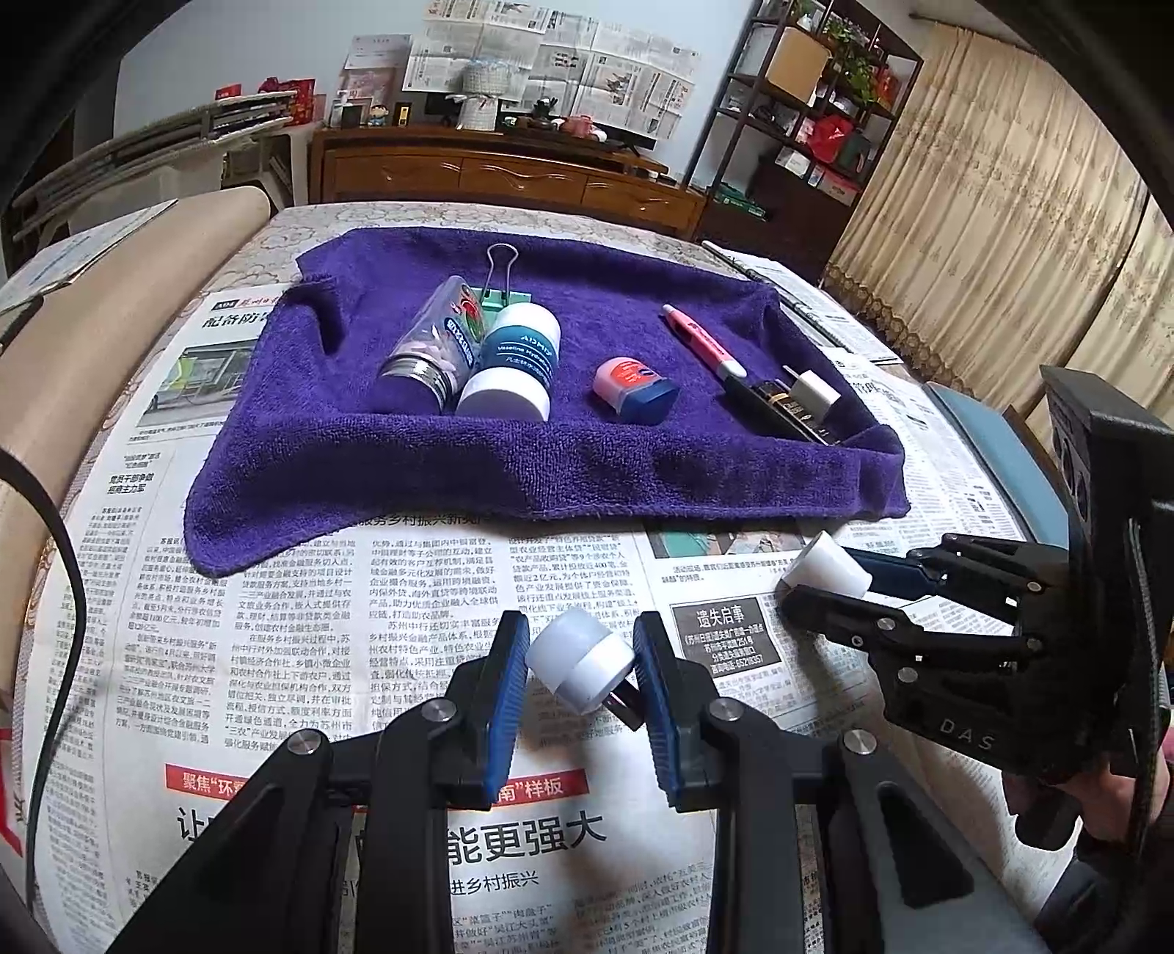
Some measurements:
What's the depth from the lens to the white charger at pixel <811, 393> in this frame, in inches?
Roughly 9.9 inches

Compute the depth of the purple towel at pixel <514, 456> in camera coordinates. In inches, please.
Roughly 5.7 inches

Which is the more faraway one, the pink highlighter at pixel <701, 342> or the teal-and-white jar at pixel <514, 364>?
The pink highlighter

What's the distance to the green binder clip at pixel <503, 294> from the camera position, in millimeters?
Roughly 229 millimeters

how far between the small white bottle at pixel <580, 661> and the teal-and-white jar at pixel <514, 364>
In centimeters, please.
Roughly 11.2 centimeters

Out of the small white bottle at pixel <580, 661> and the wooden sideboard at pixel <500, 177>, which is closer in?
The small white bottle

